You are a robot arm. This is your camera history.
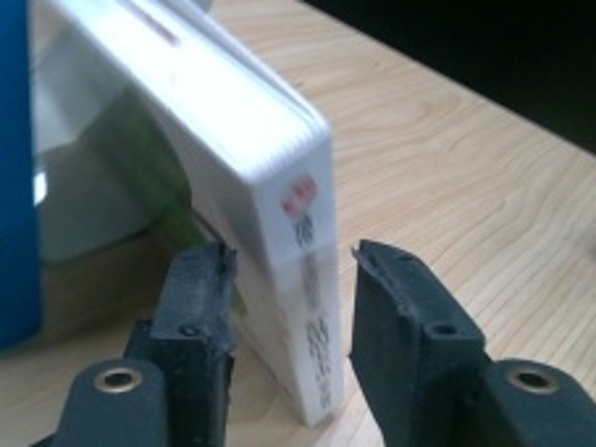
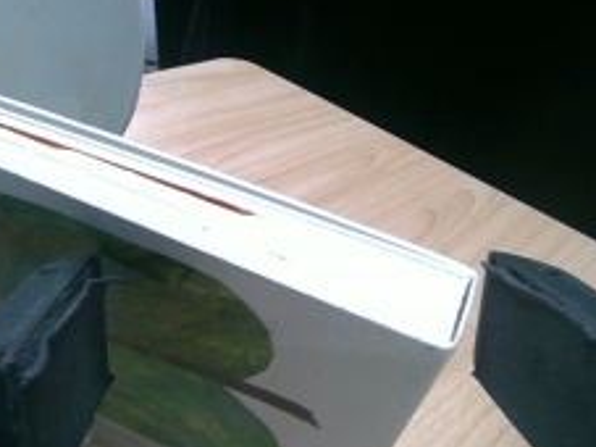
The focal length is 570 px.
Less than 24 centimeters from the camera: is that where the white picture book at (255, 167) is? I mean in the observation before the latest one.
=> Yes
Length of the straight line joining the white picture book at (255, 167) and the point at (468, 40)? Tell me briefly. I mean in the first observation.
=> Roughly 103.8 centimeters in a straight line.
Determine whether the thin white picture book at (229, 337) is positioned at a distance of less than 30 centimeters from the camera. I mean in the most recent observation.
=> Yes
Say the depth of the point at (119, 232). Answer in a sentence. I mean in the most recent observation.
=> It's 9.6 centimeters away.
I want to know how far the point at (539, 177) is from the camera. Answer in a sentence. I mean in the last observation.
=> I'd estimate 96.2 centimeters.
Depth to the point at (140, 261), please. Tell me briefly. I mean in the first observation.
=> Maybe 22.2 centimeters.
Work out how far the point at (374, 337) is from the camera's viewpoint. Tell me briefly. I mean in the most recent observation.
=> Looks like 9.5 centimeters.
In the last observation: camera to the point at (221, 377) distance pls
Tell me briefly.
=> About 12.2 centimeters.
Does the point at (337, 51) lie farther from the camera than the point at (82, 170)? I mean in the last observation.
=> Yes
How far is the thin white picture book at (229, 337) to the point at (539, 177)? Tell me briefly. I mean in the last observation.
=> Estimated: 94.2 centimeters.
